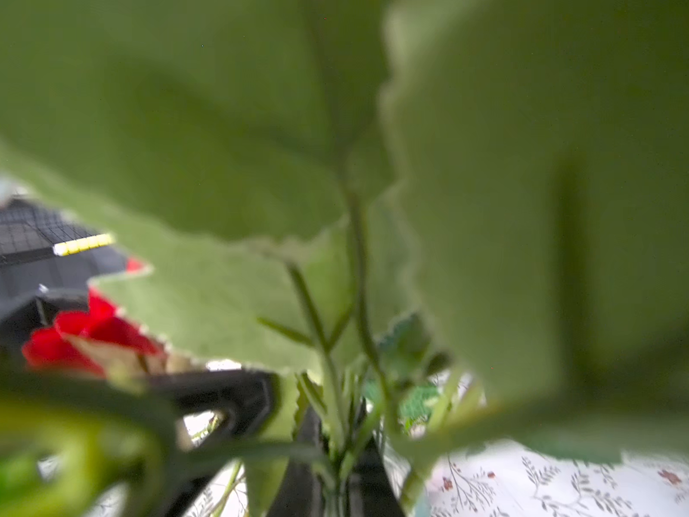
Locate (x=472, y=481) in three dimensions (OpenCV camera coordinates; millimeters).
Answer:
(139, 226, 321)

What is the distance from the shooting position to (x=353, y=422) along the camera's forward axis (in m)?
0.08

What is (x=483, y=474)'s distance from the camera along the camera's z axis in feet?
1.07

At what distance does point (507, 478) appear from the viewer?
1.049 ft

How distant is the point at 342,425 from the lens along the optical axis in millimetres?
80

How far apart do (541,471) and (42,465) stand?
42.6 cm

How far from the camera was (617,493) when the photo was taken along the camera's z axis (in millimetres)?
297

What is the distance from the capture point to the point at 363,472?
0.218 ft

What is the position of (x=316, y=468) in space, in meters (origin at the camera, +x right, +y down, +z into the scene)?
(-0.007, 0.045, 0.068)

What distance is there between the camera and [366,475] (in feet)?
0.21

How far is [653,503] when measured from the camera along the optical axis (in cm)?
28.7

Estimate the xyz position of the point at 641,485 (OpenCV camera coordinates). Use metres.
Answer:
(0.301, 0.214, 0.302)

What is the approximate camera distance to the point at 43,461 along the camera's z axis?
0.05 m
